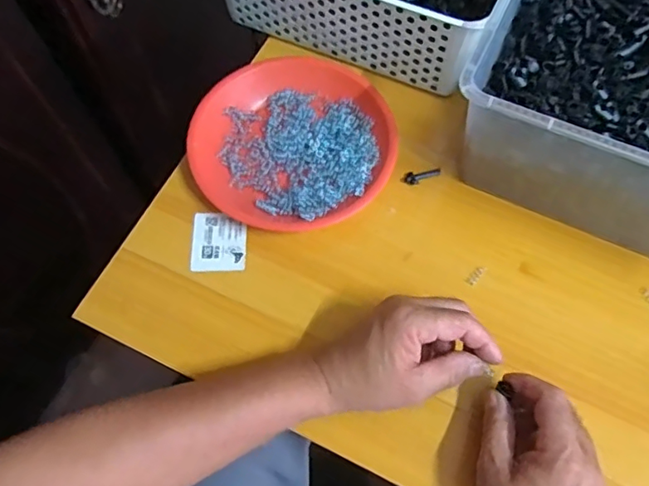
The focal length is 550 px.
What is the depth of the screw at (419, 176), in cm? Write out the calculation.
Edge pixels: (401, 179), (440, 174)
Physical size ≈ 3.8 cm
Size in the image = sqrt((440 - 401)^2 + (179 - 174)^2) = 39 px
Distance from the camera = focal length * physical size / size in the image = 550 * 3.8 / 39 = 53.6 cm
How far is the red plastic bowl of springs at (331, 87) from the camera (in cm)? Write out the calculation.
Edge pixels: (186, 143), (397, 143)
Physical size ≈ 20.8 cm
Size in the image = 397 - 186 = 211 px
Distance from the camera = focal length * physical size / size in the image = 550 * 20.8 / 211 = 54.2 cm
